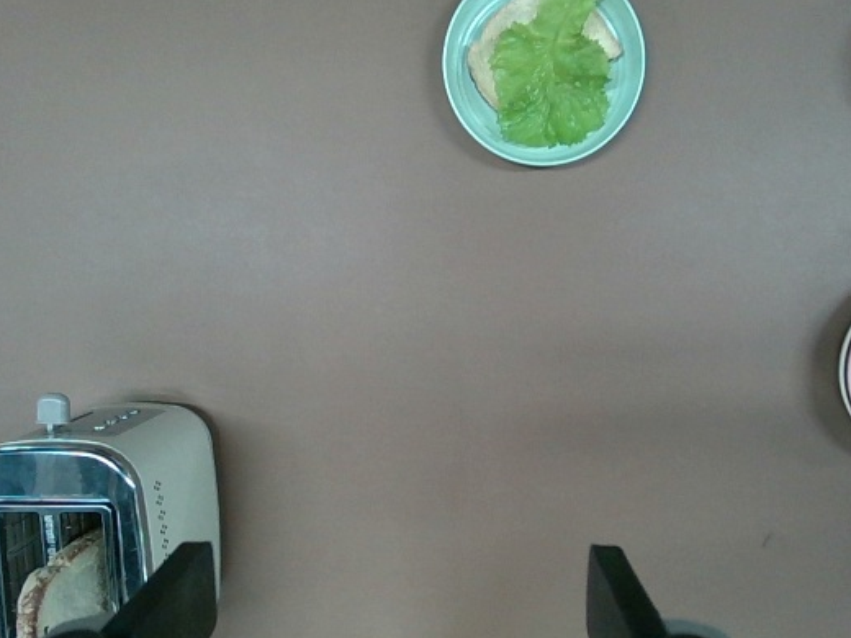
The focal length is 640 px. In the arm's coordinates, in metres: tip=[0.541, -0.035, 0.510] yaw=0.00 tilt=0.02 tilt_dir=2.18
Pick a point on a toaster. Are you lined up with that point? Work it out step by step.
Toaster: at (113, 483)
Where the gripper would land: (436, 367)
Error right in the picture ≈ -0.257 m
Error up in the picture ≈ -0.071 m
Picture right, in the arm's axes = (cos(yaw), sin(yaw)) = (cos(0.00), sin(0.00)) = (1.000, 0.000)
Picture up, in the arm's axes = (-sin(yaw), cos(yaw)) = (0.000, 1.000)
Move = error right × picture right + error up × picture up = -0.257 × (1.000, 0.000) + (-0.071) × (0.000, 1.000) = (-0.257, -0.071) m
New position = tip + move = (0.541, -0.035) + (-0.257, -0.071) = (0.284, -0.106) m
Length of the move = √((-0.257)² + (-0.071)²) = 0.267 m
Lined up (within 0.02 m)? 0.267 ≥ 0.02, so no
